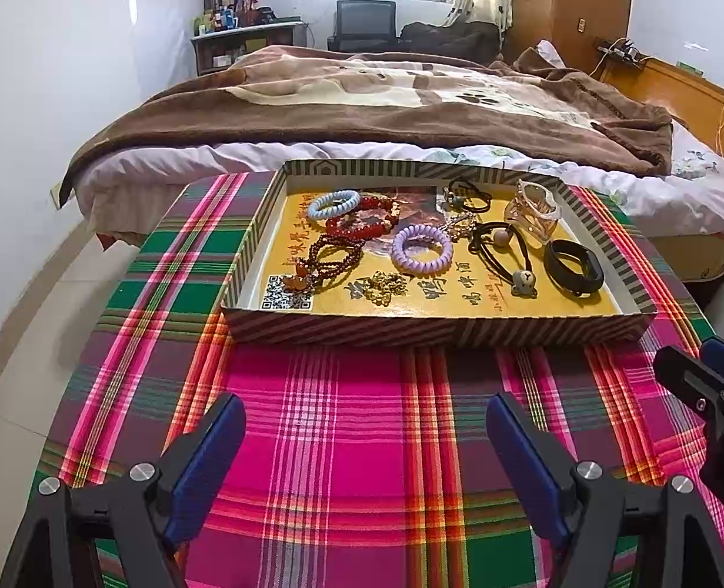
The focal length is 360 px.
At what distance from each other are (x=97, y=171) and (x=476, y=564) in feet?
2.67

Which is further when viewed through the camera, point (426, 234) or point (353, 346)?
point (426, 234)

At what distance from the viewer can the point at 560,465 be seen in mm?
72

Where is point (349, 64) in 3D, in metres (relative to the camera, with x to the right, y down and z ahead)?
(-0.051, -0.887, 1.199)

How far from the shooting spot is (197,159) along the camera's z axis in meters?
0.57

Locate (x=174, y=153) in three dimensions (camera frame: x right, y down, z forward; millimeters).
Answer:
(-348, -260, 569)

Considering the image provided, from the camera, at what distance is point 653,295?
280 millimetres

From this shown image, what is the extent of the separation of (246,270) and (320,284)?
0.06 m

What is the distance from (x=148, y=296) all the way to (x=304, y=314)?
15.9 cm

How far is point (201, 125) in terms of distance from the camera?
0.63 metres

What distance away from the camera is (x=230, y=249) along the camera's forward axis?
0.32m

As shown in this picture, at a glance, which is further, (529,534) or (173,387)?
(173,387)

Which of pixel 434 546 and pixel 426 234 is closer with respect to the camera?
pixel 434 546

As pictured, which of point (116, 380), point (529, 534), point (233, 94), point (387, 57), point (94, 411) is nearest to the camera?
point (529, 534)

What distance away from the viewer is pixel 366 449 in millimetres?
186

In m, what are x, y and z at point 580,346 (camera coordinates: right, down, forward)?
(0.165, 0.039, 0.237)

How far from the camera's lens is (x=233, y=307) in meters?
0.21

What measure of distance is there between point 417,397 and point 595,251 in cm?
24.6

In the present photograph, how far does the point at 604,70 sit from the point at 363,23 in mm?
1650

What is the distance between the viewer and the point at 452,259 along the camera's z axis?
0.982 ft

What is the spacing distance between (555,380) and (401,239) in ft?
0.55

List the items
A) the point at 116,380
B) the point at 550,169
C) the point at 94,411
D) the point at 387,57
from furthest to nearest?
the point at 387,57 → the point at 550,169 → the point at 116,380 → the point at 94,411

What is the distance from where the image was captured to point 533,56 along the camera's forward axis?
1.50 meters
